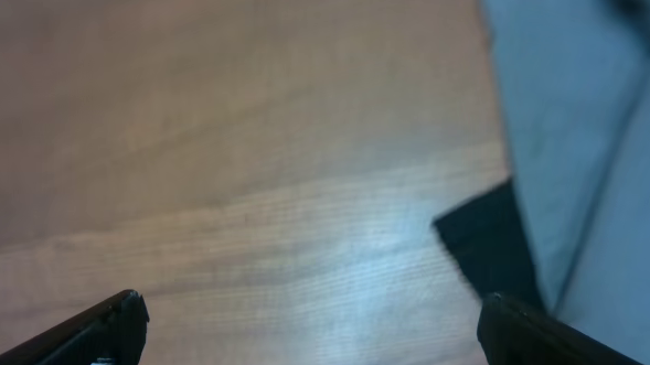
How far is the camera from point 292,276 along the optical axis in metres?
0.33

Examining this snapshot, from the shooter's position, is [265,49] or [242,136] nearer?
[242,136]

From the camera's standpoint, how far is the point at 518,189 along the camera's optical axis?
29.8 cm

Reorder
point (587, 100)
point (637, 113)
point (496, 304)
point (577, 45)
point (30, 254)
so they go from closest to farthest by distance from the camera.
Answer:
point (496, 304), point (637, 113), point (587, 100), point (577, 45), point (30, 254)

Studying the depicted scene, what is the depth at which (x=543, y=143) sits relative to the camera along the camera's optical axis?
305 millimetres

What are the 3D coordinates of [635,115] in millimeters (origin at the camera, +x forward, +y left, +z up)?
(289, -245, 53)

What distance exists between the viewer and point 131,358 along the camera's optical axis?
8.7 cm

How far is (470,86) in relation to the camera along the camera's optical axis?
1.164ft

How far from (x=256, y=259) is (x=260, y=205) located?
0.05 metres

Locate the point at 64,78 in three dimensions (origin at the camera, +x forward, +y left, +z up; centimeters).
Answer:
(50.2, 37.9, 15.1)

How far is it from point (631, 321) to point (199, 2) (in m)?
0.56

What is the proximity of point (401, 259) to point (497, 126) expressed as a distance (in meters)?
0.15

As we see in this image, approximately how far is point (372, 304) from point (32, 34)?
2.193 ft

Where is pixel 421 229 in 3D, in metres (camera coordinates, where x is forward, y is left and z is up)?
(0.319, -0.084, -0.042)

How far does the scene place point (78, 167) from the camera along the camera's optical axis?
1.429 feet

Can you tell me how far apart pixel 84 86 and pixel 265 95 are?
282 millimetres

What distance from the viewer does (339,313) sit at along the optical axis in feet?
1.01

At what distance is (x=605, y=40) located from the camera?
331 millimetres

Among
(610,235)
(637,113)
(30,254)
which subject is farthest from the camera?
(30,254)

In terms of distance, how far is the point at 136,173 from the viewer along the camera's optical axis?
411 mm

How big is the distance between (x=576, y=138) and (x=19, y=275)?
58.7cm

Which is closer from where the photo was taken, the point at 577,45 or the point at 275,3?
the point at 577,45

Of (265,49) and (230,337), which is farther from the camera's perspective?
(265,49)
